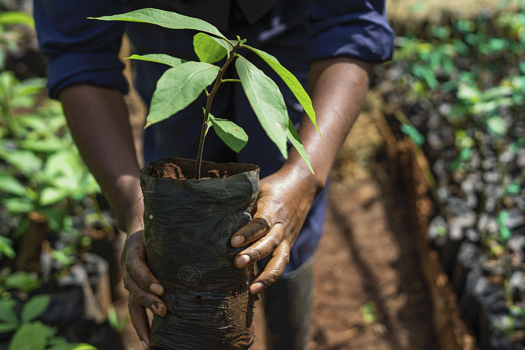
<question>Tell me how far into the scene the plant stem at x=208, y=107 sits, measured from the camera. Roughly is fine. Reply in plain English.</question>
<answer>That's 88 centimeters.</answer>
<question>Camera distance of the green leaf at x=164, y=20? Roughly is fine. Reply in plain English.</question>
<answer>The camera is 78 centimeters from the green leaf at x=164, y=20.</answer>
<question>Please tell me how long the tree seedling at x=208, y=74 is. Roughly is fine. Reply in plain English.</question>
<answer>around 35 centimeters</answer>
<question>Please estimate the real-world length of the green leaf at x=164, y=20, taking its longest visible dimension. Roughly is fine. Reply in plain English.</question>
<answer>Around 18 centimeters long.</answer>
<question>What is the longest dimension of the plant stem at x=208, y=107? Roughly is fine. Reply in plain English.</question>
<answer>Looks like 22 centimeters.</answer>
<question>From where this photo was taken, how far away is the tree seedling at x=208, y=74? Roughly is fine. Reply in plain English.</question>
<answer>75 centimeters.</answer>
